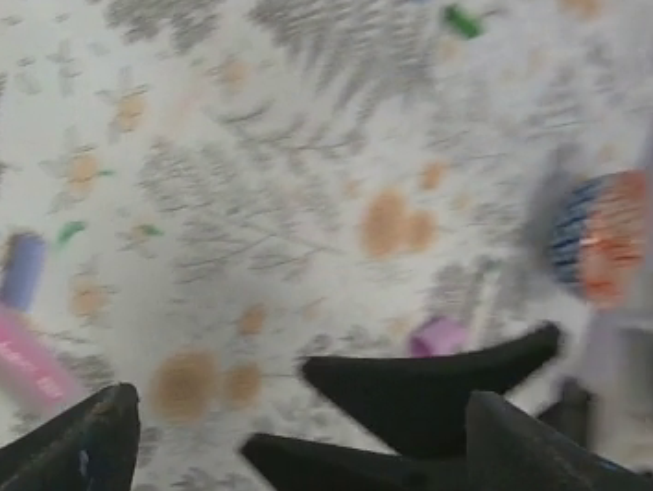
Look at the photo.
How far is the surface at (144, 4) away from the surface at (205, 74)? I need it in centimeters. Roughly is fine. They're about 4 cm apart.
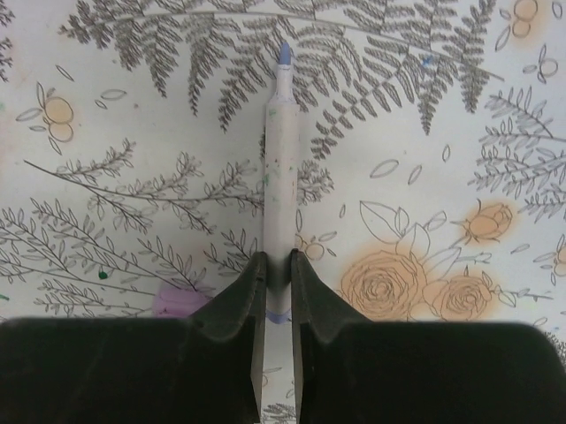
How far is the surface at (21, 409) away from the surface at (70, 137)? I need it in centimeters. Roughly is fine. They're about 13 cm apart.
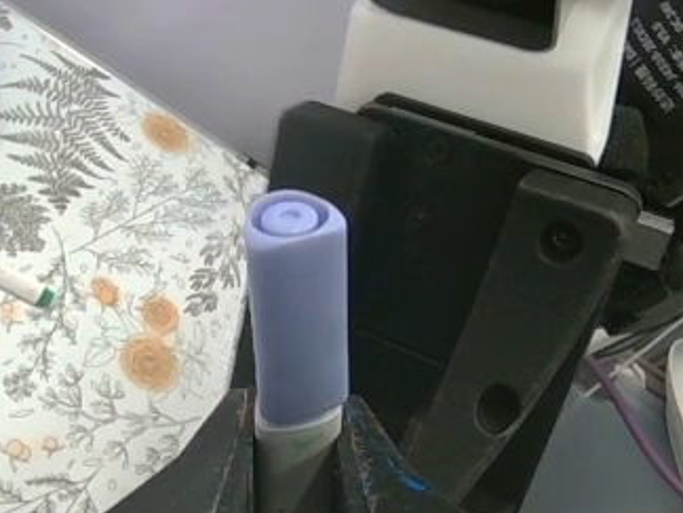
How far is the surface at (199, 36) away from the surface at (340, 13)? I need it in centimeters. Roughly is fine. They're about 12 cm apart.
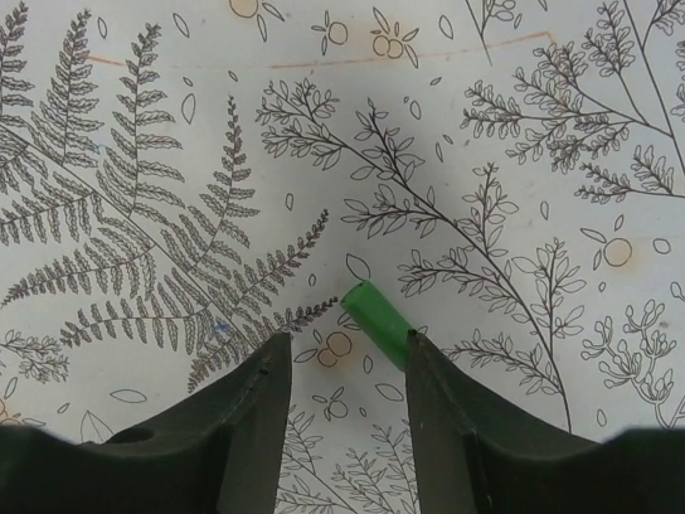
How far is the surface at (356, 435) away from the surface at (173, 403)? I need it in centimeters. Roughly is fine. They're about 6 cm apart.
